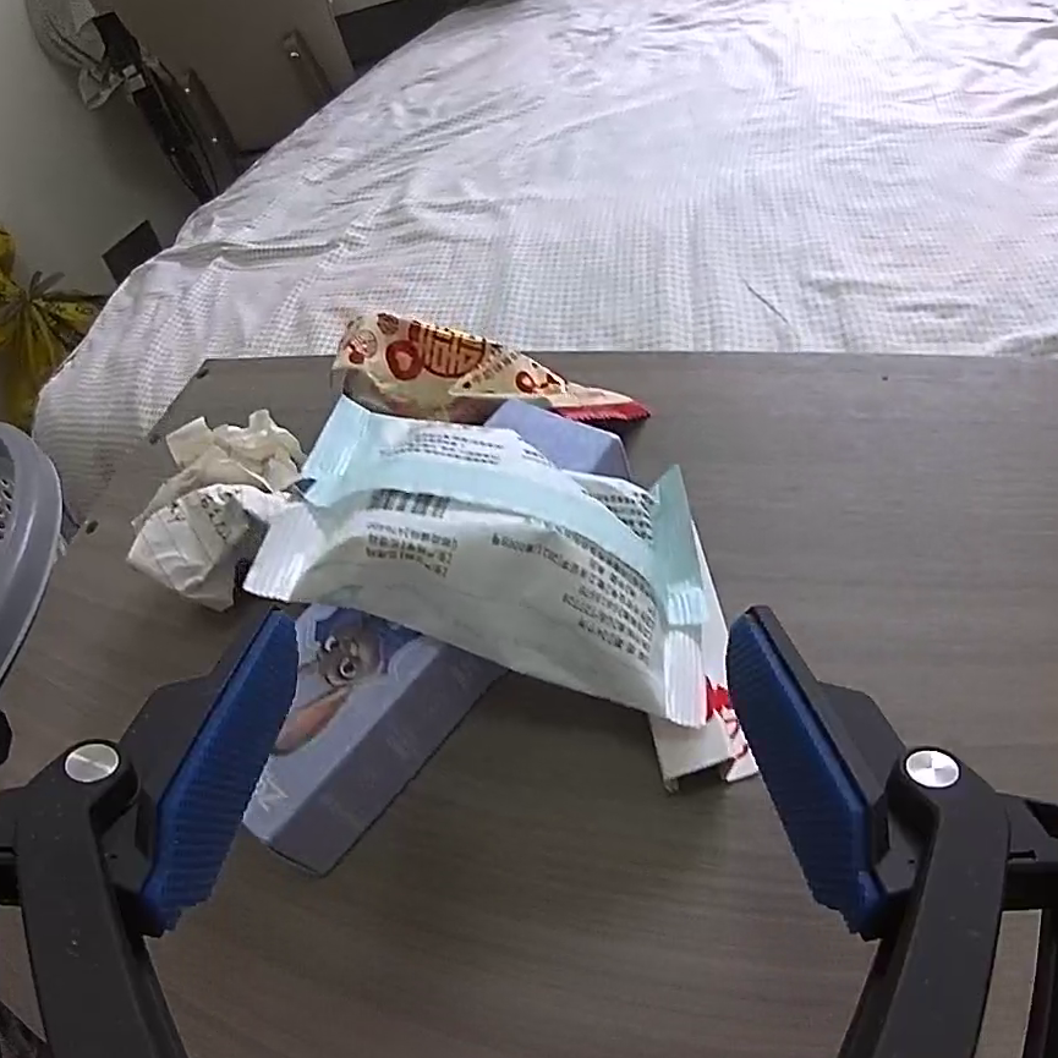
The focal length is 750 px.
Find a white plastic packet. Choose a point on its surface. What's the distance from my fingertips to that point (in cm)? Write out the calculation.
Where the fingertips would meet: pixel (519, 629), depth ≈ 12.9 cm
White plastic packet: pixel (440, 529), depth ≈ 16.3 cm
Forward = object depth - fingertip depth = 16.3 - 12.9 = 3.4 cm
Right of the fingertips ≈ -1.7 cm
Down from the fingertips ≈ -1.3 cm
Distance = √(forward² + right² + down²) = √(3.4² + (-1.7)² + (-1.3)²) = 4.0 cm
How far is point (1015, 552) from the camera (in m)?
0.183
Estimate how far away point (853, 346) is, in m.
0.398
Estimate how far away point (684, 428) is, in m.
0.257
